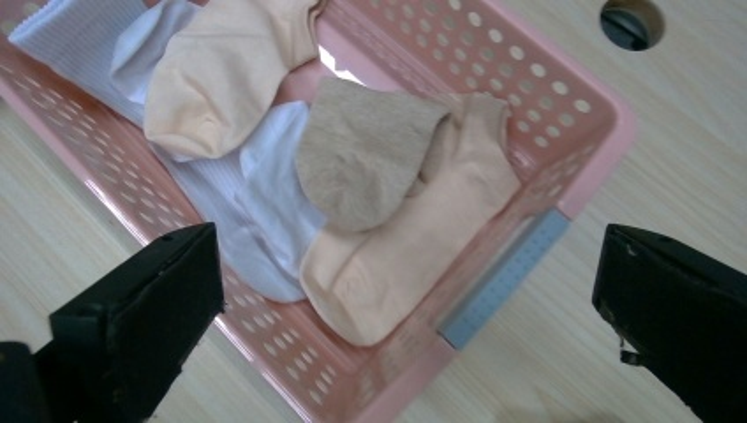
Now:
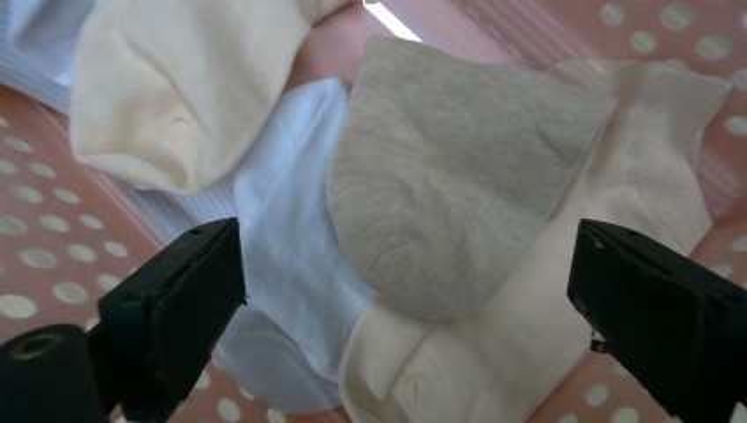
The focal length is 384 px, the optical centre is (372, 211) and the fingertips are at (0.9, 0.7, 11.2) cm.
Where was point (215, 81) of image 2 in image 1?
[234, 96]
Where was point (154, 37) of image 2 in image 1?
[199, 72]
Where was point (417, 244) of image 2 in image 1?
[346, 186]
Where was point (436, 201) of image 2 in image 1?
[358, 166]
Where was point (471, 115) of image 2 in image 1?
[375, 117]
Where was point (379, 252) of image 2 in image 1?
[324, 190]
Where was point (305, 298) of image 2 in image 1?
[280, 218]
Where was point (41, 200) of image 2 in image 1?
[119, 169]
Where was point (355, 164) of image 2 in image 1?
[312, 146]
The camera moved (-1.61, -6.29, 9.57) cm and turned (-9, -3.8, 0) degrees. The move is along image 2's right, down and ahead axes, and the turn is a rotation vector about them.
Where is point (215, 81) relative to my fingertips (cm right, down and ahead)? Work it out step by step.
In image 1: (234, 96)
Lens distortion: small
With the camera's turn undone = (234, 96) rotated by (9, 3.8, 0) degrees = (255, 30)
Disparity in y = 30 - 81 = -51 px
Pixels from centre = 30 - 211 = -181 px
Depth = (focal length * move down - pixels from centre * move ahead) / disparity = (384 * (-6.29) - (-181) * 9.57) / (-51) = (-2415.36 - (-1732.17)) / (-51) = -683.19 / (-51) = 13.4 cm
Right of the camera = (x - centre x) * depth / focal length = (215 - 372) * 13.4 / 384 = -5.5 cm
Down from the camera = (y - centre y) * depth / focal length = (81 - 211) * 13.4 / 384 = -4.5 cm
From the fingertips = (right, down, depth) - fingertips = (-5.5, -4.5, 13.4) - (0.9, 0.7, 11.2) = (-6.4, -5.2, 2.2) cm
Between the fingers? no
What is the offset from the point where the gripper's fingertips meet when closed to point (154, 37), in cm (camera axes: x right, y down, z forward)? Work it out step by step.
In image 1: (199, 72)
Lens distortion: small
With the camera's turn undone = (199, 72) rotated by (9, 3.8, 0) degrees = (218, 4)
Disparity in x = 218 - 154 = 64 px
Pixels from centre = 218 - 372 = -154 px
Depth = (focal length * move right - pixels from centre * move ahead) / disparity = (384 * (-1.61) - (-154) * 9.57) / 64 = (-618.24 - (-1473.78)) / 64 = 855.54 / 64 = 13.4 cm
Right of the camera: about -7.8 cm
Down from the camera: about -6.1 cm
From the fingertips = (right, down, depth) - fingertips = (-7.8, -6.1, 13.4) - (0.9, 0.7, 11.2) = (-8.7, -6.8, 2.2) cm
Between the fingers? no
